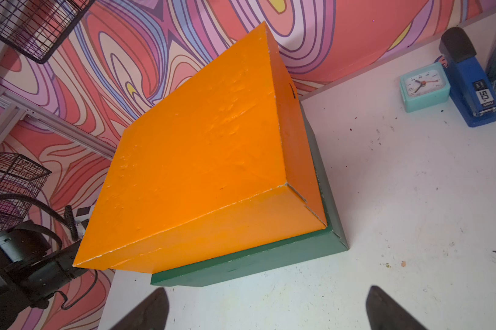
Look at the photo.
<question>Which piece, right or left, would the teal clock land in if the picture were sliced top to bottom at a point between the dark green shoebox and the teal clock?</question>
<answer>Right</answer>
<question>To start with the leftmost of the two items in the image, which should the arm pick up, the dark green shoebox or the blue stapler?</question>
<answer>The dark green shoebox</answer>
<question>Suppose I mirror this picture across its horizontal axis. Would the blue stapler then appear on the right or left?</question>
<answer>Right</answer>
